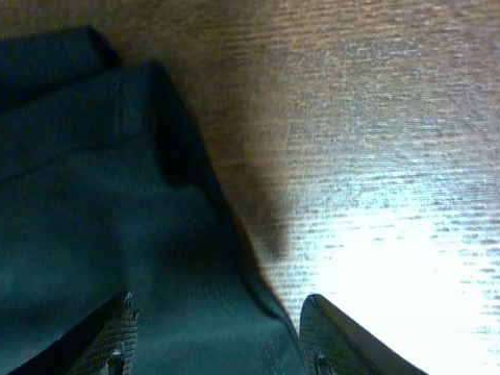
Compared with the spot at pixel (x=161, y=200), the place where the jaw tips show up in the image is lower.
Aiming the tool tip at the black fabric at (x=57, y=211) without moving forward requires 2.0 inches left and 0.8 inches up.
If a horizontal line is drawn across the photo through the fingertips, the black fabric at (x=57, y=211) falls above it.
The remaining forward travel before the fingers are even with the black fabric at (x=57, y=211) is 0.9 inches.
